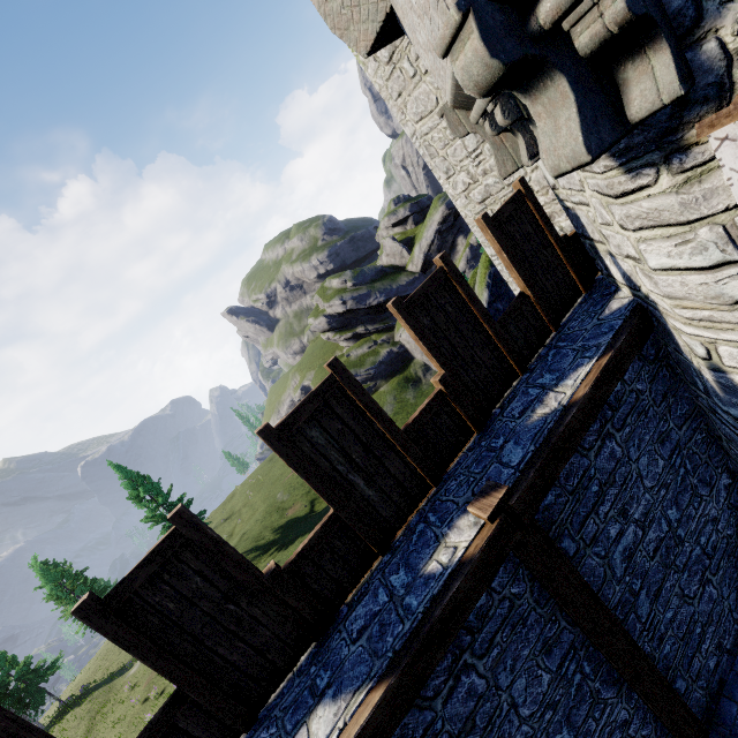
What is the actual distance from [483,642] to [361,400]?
267 centimetres

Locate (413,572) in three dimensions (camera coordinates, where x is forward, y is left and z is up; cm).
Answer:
(374, -45, -207)

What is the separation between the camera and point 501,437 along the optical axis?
4.46 meters

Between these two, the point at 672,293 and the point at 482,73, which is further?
the point at 672,293

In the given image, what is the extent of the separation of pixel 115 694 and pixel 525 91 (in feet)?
145

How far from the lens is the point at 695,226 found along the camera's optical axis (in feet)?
9.66

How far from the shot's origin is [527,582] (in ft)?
12.6

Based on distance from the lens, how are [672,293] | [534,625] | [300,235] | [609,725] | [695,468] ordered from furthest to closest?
1. [300,235]
2. [695,468]
3. [609,725]
4. [534,625]
5. [672,293]

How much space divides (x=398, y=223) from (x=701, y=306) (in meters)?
57.4

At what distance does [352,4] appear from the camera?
16.2 feet

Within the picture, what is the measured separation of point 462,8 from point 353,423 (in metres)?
3.55

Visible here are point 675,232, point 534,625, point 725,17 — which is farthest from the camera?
point 534,625

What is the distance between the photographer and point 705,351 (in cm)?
377

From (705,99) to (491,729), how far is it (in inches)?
217

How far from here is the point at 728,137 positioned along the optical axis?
7.47ft

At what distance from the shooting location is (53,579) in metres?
40.4

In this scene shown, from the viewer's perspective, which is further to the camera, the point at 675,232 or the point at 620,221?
the point at 620,221

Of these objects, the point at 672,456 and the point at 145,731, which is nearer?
the point at 145,731

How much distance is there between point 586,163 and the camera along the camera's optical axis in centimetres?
276

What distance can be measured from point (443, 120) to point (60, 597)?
57.1 meters

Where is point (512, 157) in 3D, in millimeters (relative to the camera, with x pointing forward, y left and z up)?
(5410, -2105, 3102)

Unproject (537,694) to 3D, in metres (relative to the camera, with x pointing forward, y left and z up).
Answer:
(3.86, -1.77, -3.40)

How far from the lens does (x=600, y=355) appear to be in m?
4.46
